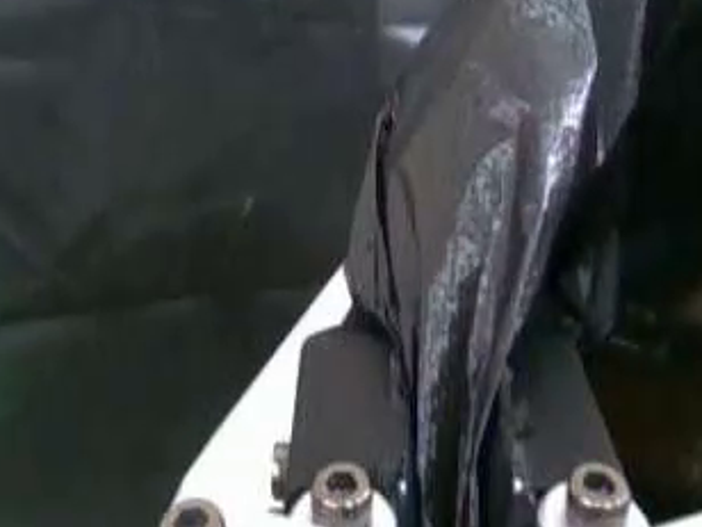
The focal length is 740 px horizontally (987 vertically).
The scene depth at the surface at x=176, y=427 is 0.412 meters.
From the lens, the surface at x=3, y=19 is about 0.316 meters away.
For the surface at x=33, y=331 versus the surface at x=247, y=450, closer to the camera is the surface at x=247, y=450.
The camera sees the surface at x=623, y=67 at a depth of 0.110 meters.
The camera is separated from the surface at x=199, y=153 by 0.374 meters.
The picture puts the surface at x=44, y=338 at a depth of 0.359 meters.
